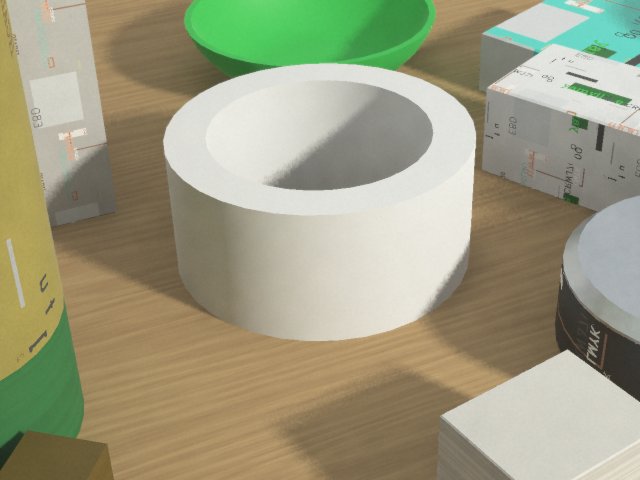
**Pixel x=543, y=131 vs the bowl at x=307, y=32, which is nearer the lens?
A) pixel x=543, y=131 B) the bowl at x=307, y=32**
A

**Depth estimate for pixel x=339, y=360, please.
A) 59.4 inches B) 6.7 inches C) 28.7 inches D) 13.9 inches**
D

**Check: pixel x=350, y=150 nearer than 8 inches to camera?
A) No B) Yes**
A

**Determine the additional camera distance of pixel x=315, y=149 over pixel x=278, y=335.
A) 1.2 inches B) 5.0 inches C) 10.1 inches D) 2.4 inches**
D

**Find out if pixel x=2, y=391 is farther than 8 inches from the camera
A) Yes B) No**
A

**I'd like the distance from the camera to pixel x=618, y=115.
A) 4.8 inches B) 8.8 inches C) 2.7 inches D) 15.8 inches**
D

**Estimate the true distance between the bowl at x=307, y=32 and pixel x=350, y=150.
A) 5.6 inches B) 2.8 inches**
A

**I need the actual distance from pixel x=315, y=149 to pixel x=618, y=115, not the on-screen one.
A) 2.9 inches B) 4.4 inches C) 2.0 inches**
B

